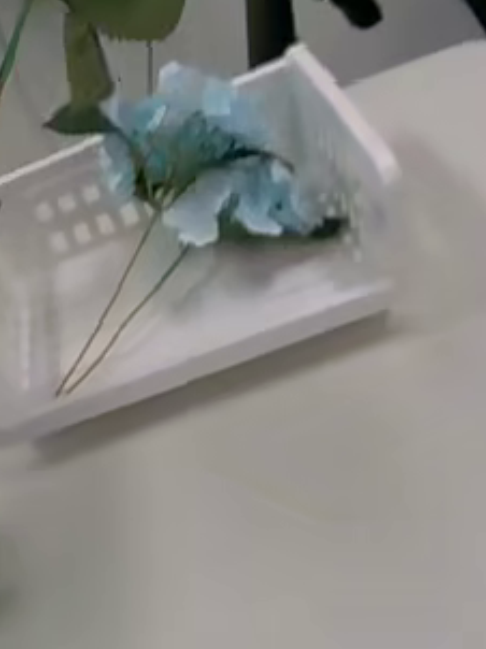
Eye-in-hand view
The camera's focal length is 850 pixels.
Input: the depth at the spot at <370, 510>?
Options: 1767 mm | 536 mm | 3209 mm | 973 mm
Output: 536 mm
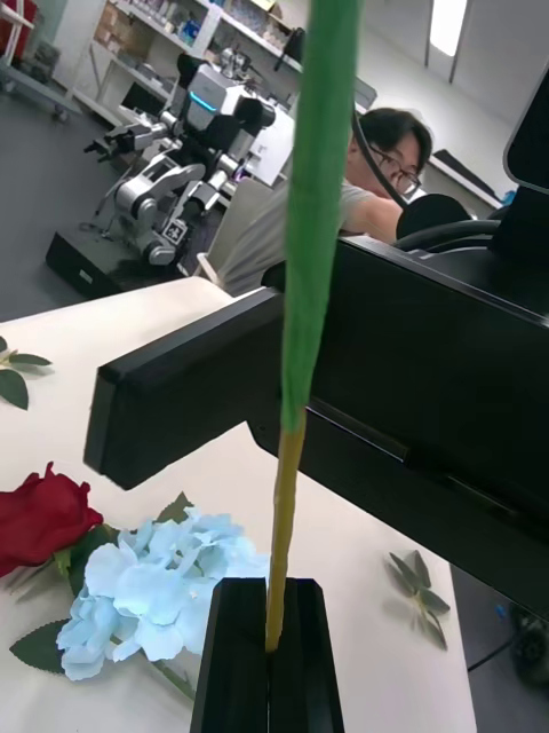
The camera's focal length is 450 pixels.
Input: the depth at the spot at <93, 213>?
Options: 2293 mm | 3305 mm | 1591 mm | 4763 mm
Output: 3305 mm
